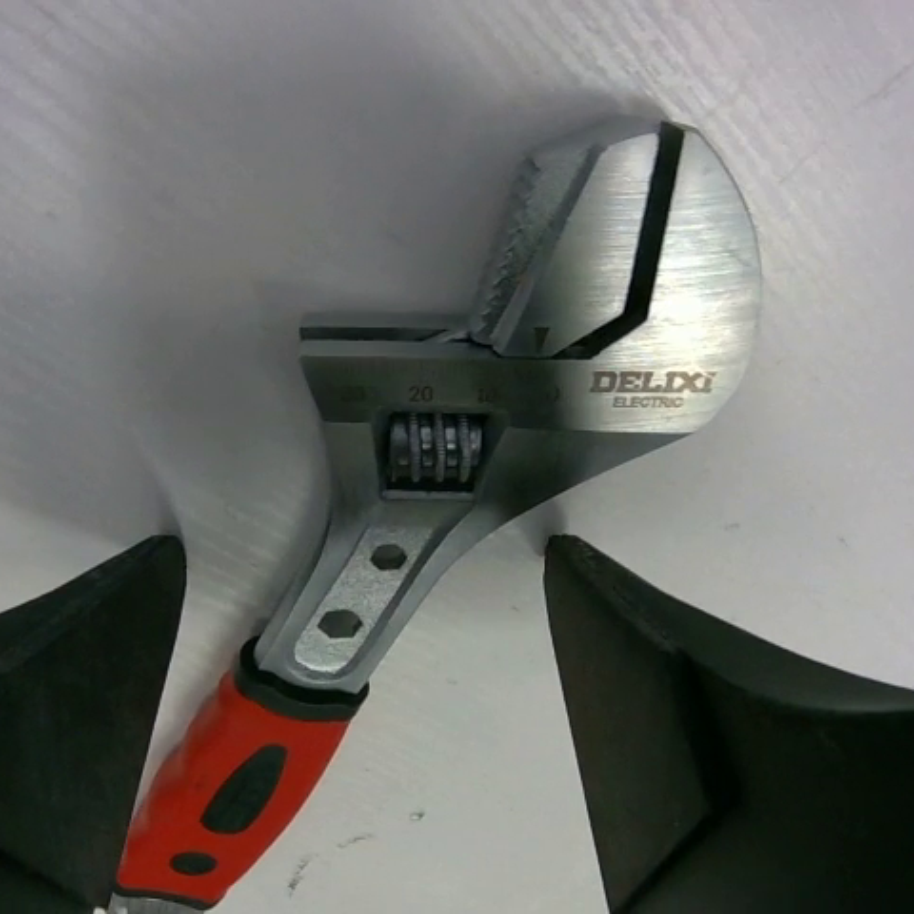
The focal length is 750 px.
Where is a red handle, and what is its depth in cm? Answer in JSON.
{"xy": [261, 741], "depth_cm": 16.3}
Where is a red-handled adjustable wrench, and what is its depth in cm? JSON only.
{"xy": [604, 343], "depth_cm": 11.4}
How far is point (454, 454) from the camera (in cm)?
12.5
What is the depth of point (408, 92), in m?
0.10
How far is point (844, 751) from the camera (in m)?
0.05
